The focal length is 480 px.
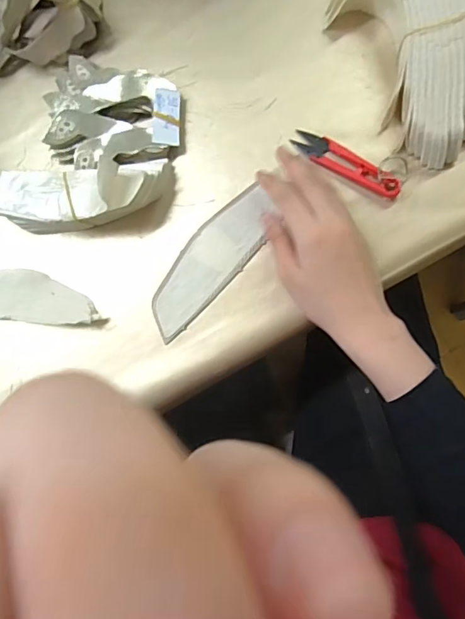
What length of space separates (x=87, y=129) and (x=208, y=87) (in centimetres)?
11.7

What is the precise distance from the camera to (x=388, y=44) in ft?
1.368

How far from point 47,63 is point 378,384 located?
0.415 m

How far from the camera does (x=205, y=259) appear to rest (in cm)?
43.0

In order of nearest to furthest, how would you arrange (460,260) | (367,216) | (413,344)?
(413,344)
(367,216)
(460,260)

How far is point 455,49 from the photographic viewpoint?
36.9cm

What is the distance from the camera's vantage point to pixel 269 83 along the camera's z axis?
1.427 ft

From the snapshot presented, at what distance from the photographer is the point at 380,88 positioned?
0.419 meters

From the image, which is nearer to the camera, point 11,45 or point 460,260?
point 11,45

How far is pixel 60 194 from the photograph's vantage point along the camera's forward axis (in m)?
0.407

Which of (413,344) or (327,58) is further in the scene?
(327,58)

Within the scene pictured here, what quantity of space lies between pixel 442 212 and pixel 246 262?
173mm

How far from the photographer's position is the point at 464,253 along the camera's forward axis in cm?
103.2

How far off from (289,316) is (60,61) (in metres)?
0.322

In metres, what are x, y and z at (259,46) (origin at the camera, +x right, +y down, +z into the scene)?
(0.025, -0.242, 0.437)

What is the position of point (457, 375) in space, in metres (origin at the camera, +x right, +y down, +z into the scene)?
(0.479, 0.140, 1.013)

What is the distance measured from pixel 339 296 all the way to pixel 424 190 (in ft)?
0.419

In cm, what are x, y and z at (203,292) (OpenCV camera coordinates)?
(-2.6, -1.6, 42.8)

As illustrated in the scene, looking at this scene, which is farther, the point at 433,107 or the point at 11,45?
the point at 11,45

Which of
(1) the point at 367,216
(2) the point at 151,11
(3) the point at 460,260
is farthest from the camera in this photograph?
(3) the point at 460,260

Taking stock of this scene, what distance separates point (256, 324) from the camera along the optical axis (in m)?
0.419

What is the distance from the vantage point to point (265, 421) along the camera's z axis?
22.06 inches

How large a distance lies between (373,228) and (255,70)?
7.18 inches
